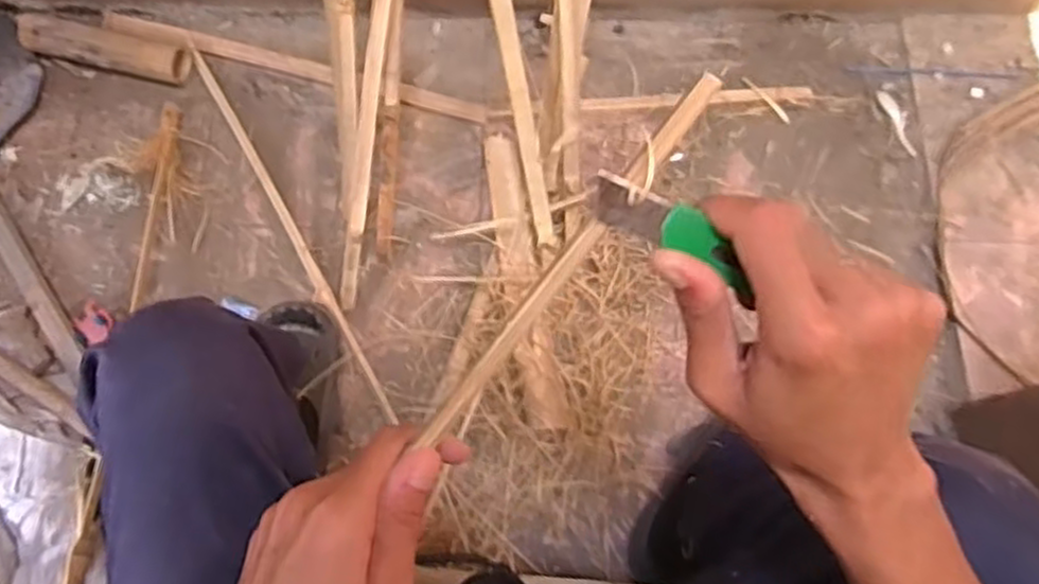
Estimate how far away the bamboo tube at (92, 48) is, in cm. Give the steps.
Opposite edges: (17, 28), (191, 69)
Physical size ≈ 26.5 cm
Size in the image = √((191 - 17)² + (69 - 28)²) = 179 px
Focal length ≈ 800 px
Distance from the camera = focal length × physical size / size in the image = 800 × 26.5 / 179 = 118.4 cm
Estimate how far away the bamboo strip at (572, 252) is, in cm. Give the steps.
Opposite edges: (716, 76), (424, 447)
Physical size ≈ 19.2 cm
Size in the image = √((716 - 424)² + (447 - 76)²) = 472 px
Distance from the camera = focal length × physical size / size in the image = 800 × 19.2 / 472 = 32.5 cm
